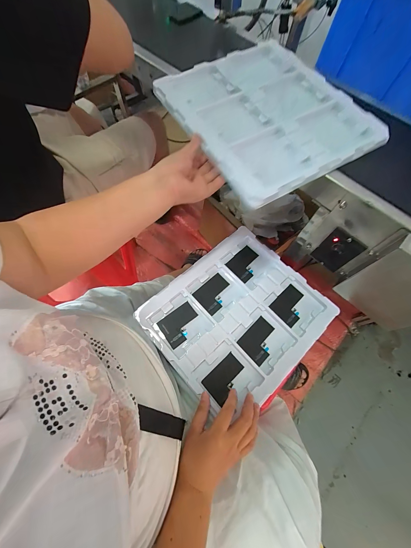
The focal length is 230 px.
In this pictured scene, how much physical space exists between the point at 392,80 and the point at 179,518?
88.2 centimetres

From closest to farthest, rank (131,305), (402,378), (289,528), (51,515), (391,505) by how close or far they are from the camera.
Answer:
(51,515), (289,528), (131,305), (391,505), (402,378)

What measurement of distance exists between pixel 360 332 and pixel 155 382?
1.032m

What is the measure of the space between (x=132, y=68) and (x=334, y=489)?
139.6 cm

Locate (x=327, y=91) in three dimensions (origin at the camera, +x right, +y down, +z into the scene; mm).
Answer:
(217, -326, 402)

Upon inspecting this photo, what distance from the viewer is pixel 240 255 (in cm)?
51.2

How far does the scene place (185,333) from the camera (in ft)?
1.443

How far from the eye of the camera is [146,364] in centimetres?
34.0

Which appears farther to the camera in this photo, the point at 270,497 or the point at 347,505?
the point at 347,505

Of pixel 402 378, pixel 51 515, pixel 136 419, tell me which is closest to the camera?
pixel 51 515

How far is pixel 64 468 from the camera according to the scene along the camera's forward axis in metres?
0.152

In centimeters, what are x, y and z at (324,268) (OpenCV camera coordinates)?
(57.3, -2.7, 108.8)

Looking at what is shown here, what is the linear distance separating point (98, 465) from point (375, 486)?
1.105 metres

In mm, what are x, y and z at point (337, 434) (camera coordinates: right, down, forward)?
(508, 621, 870)

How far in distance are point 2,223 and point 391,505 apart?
1.326 m

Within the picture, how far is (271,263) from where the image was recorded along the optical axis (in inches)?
19.78

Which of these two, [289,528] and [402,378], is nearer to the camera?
[289,528]

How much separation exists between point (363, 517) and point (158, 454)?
97.4 cm

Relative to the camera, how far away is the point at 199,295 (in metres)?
0.470

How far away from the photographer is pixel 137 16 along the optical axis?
0.723 meters

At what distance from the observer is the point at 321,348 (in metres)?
0.963

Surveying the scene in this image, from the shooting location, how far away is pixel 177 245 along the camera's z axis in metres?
1.126
